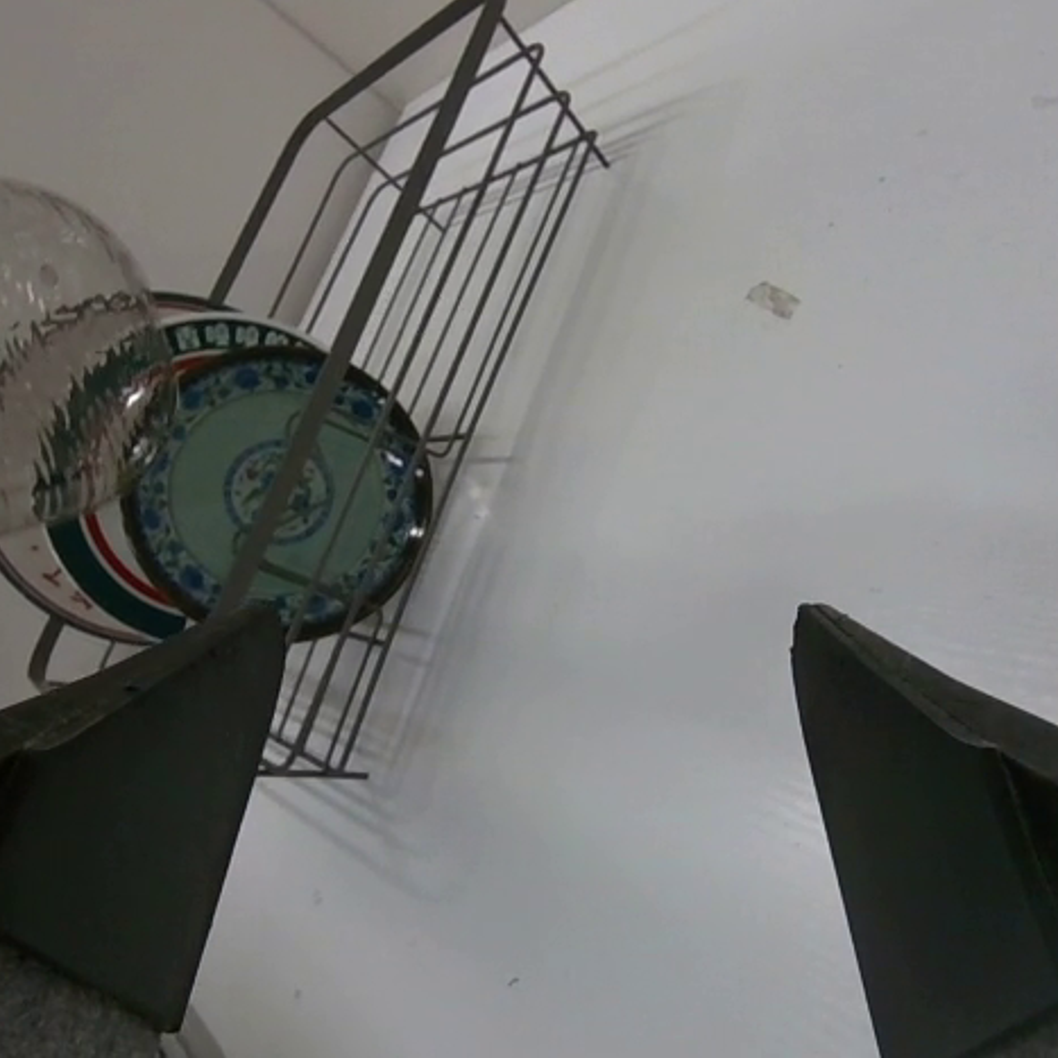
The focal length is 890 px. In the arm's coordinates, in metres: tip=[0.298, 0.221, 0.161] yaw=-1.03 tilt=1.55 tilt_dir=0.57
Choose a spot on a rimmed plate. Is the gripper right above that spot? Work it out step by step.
Rimmed plate: pixel (78, 569)
Spot straight below the gripper: (941, 828)
Offset right in the image ~ -0.337 m
Offset up in the image ~ 0.170 m
Image right, in the arm's axes = (cos(yaw), sin(yaw)) = (cos(-1.03), sin(-1.03)) = (0.515, -0.857)
Image up, in the arm's axes = (-sin(yaw), cos(yaw)) = (0.857, 0.515)
Move = offset right * image right + offset up * image up = -0.337 * (0.515, -0.857) + 0.170 * (0.857, 0.515) = (-0.028, 0.376) m
New position = tip + move = (0.298, 0.221) + (-0.028, 0.376) = (0.270, 0.597) m
Length of the move = sqrt((-0.028)**2 + 0.376**2) = 0.377 m
Lined up (within 0.02 m)? 0.377 >= 0.02, so no
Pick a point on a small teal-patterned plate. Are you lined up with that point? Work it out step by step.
Small teal-patterned plate: pixel (350, 538)
Spot straight below the gripper: (941, 828)
Offset right in the image ~ -0.251 m
Offset up in the image ~ 0.196 m
Image right, in the arm's axes = (cos(yaw), sin(yaw)) = (cos(-1.03), sin(-1.03)) = (0.515, -0.857)
Image up, in the arm's axes = (-sin(yaw), cos(yaw)) = (0.857, 0.515)
Move = offset right * image right + offset up * image up = -0.251 * (0.515, -0.857) + 0.196 * (0.857, 0.515) = (0.039, 0.316) m
New position = tip + move = (0.298, 0.221) + (0.039, 0.316) = (0.337, 0.537) m
Length of the move = sqrt(0.039**2 + 0.316**2) = 0.318 m
Lined up (within 0.02 m)? 0.318 >= 0.02, so no
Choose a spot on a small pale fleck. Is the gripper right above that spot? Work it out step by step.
Small pale fleck: pixel (766, 297)
Spot straight below the gripper: (941, 828)
Offset right in the image ~ -0.013 m
Offset up in the image ~ 0.219 m
Image right, in the arm's axes = (cos(yaw), sin(yaw)) = (cos(-1.03), sin(-1.03)) = (0.515, -0.857)
Image up, in the arm's axes = (-sin(yaw), cos(yaw)) = (0.857, 0.515)
Move = offset right * image right + offset up * image up = -0.013 * (0.515, -0.857) + 0.219 * (0.857, 0.515) = (0.181, 0.124) m
New position = tip + move = (0.298, 0.221) + (0.181, 0.124) = (0.479, 0.345) m
Length of the move = sqrt(0.181**2 + 0.124**2) = 0.219 m
Lined up (within 0.02 m)? 0.219 >= 0.02, so no
